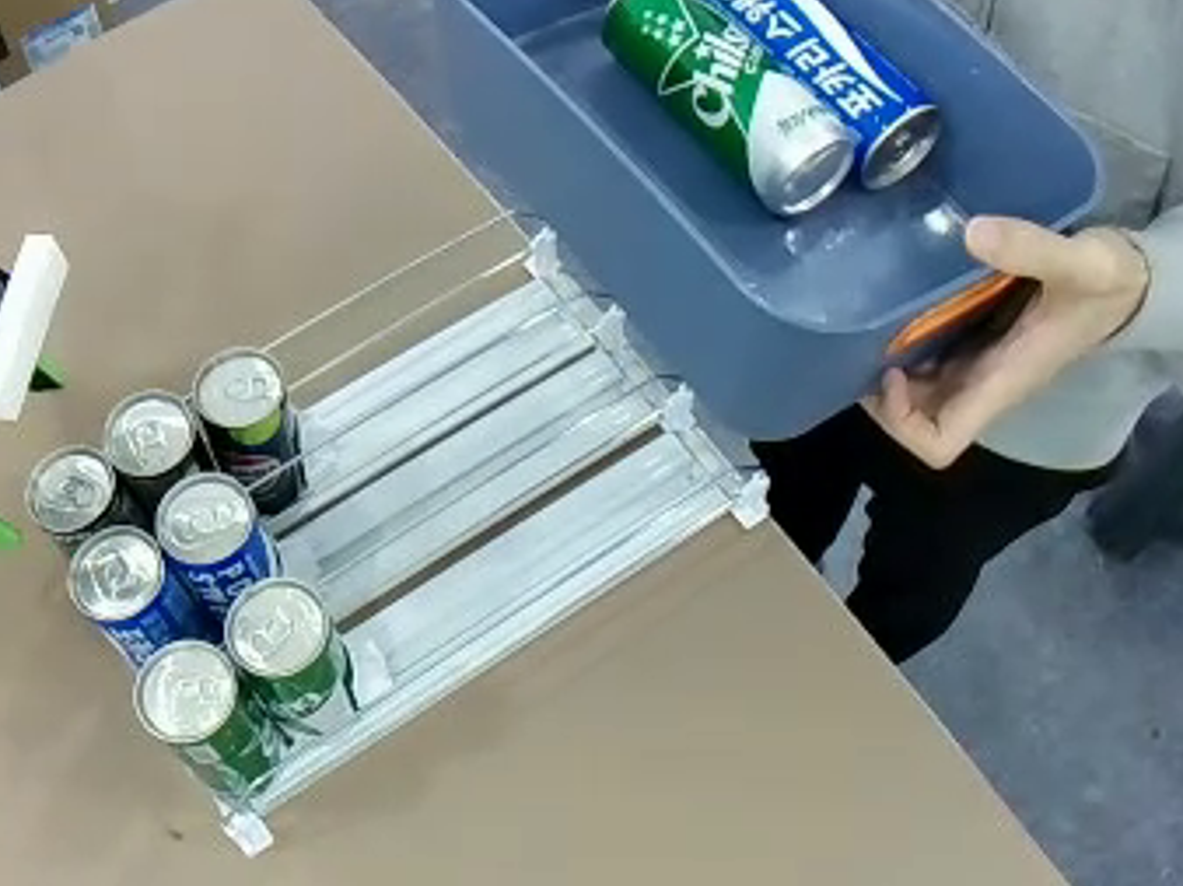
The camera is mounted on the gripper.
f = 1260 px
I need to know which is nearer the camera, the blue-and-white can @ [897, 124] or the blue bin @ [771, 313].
blue bin
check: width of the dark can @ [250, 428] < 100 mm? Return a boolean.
true
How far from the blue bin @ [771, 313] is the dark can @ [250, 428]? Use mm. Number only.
319
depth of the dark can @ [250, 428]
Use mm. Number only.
668
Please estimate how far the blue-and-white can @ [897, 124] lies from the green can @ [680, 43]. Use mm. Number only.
112
